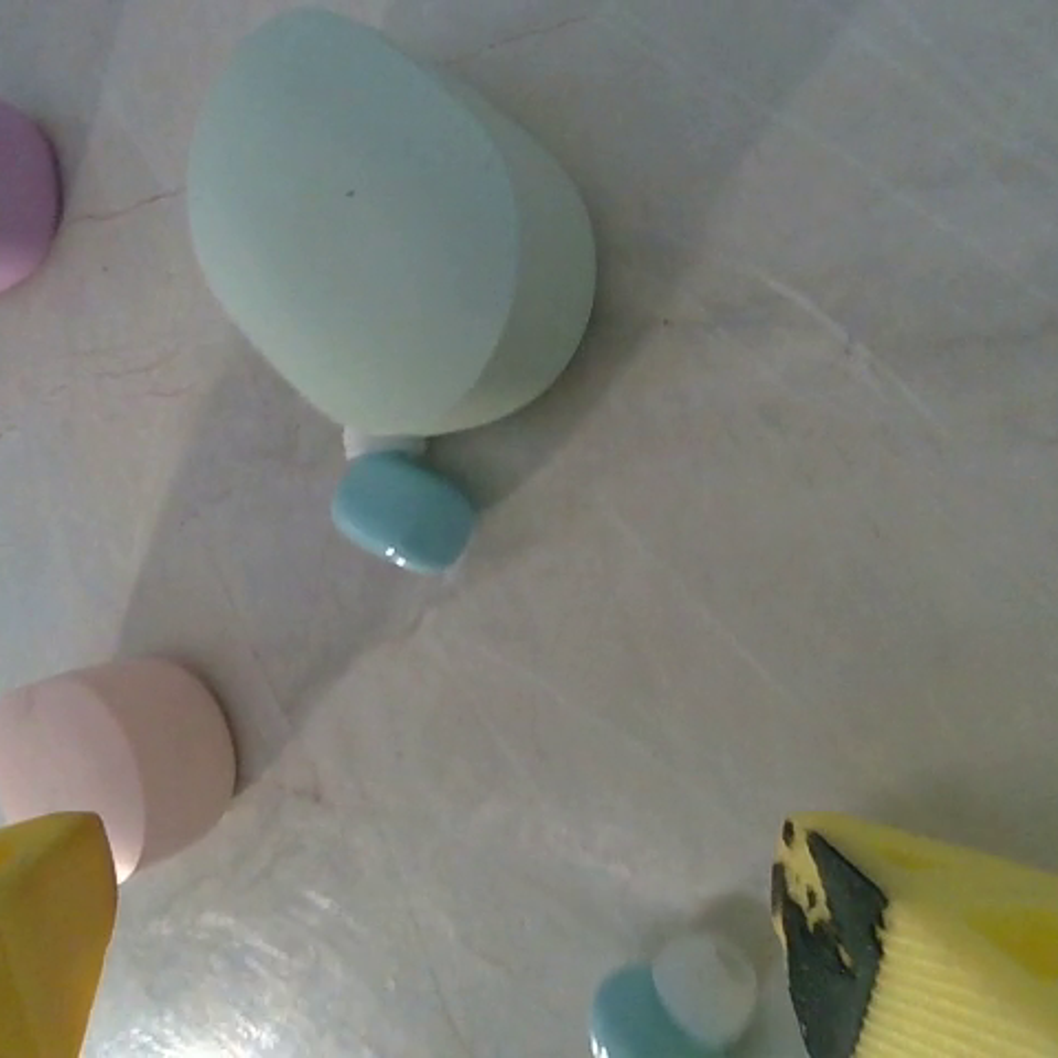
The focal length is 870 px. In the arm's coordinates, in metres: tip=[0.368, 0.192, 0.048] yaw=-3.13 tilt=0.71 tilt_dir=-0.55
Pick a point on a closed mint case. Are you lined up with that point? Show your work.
Closed mint case: pixel (384, 221)
Where the gripper would land, going straight down: (591, 759)
Offset right in the image: about -0.011 m
Offset up in the image: about 0.069 m
Image right, in the arm's axes = (cos(yaw), sin(yaw)) = (cos(-3.13), sin(-3.13)) = (-1.000, -0.012)
Image up, in the arm's axes = (-sin(yaw), cos(yaw)) = (0.012, -1.000)
Move = offset right * image right + offset up * image up = -0.011 * (-1.000, -0.012) + 0.069 * (0.012, -1.000) = (0.012, -0.069) m
Target = tip + move = (0.368, 0.192) + (0.012, -0.069) = (0.380, 0.123) m
Length of the move = sqrt(0.012^2 + (-0.069)^2) = 0.070 m
Lined up (within 0.02 m)? 0.070 >= 0.02, so no
